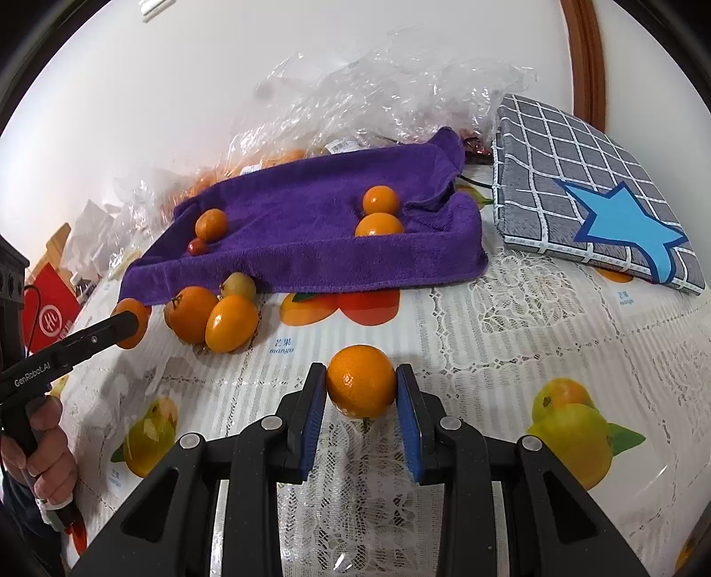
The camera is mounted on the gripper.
Question: The spot at pixel 223,108 or the spot at pixel 229,353: which one is nearer the camera?
Answer: The spot at pixel 229,353 is the nearer one.

Question: Estimate the distance from the camera to the spot at pixel 293,341. Roughly is fine.
Answer: Approximately 0.17 m.

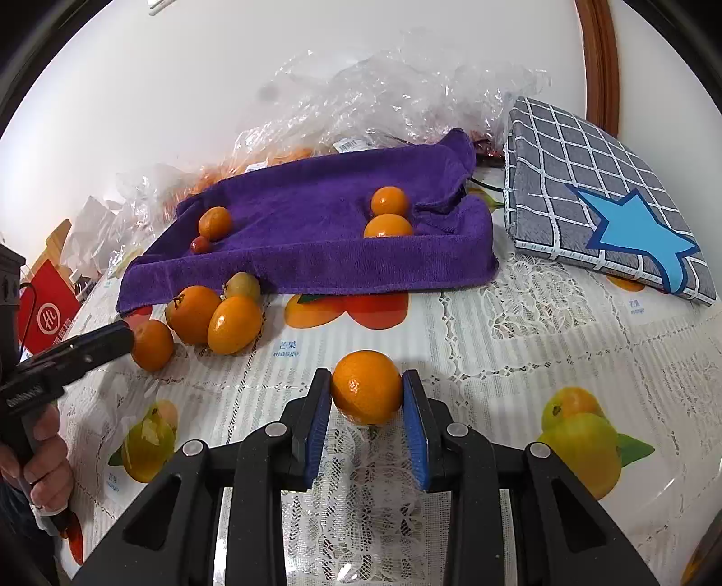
Question: Estimate the distance from the camera to the spot at pixel 456,385. Roughly is fine.
Answer: Approximately 0.13 m.

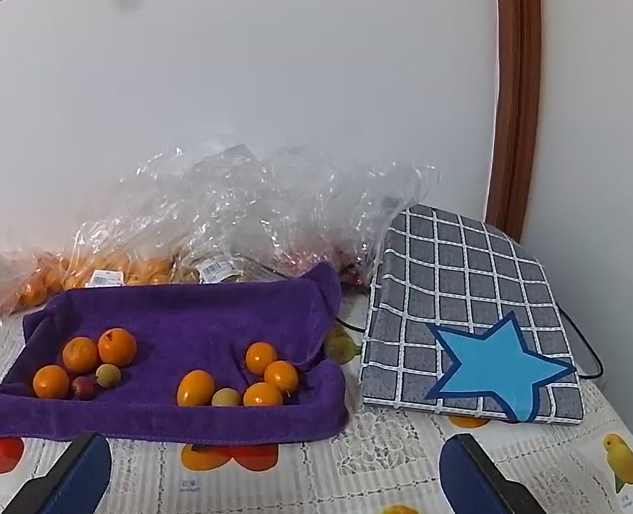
Question: Estimate the distance from the camera to the spot at pixel 203,321. Roughly is fine.
Answer: Approximately 0.48 m.

